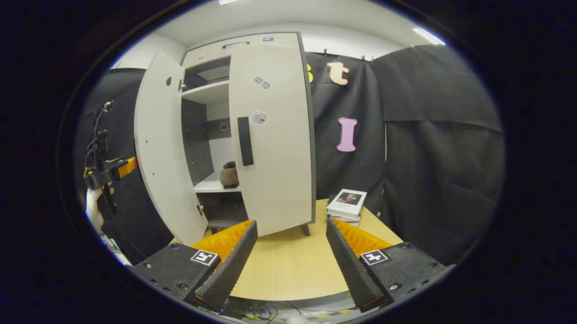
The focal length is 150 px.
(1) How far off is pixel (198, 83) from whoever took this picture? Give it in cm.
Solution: around 50.5 centimeters
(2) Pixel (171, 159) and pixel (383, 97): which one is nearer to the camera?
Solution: pixel (171, 159)
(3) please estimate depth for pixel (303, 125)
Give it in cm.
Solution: around 45.9 centimeters
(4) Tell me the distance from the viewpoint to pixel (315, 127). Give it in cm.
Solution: around 103.9 centimeters
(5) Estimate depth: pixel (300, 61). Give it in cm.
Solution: around 39.1 centimeters
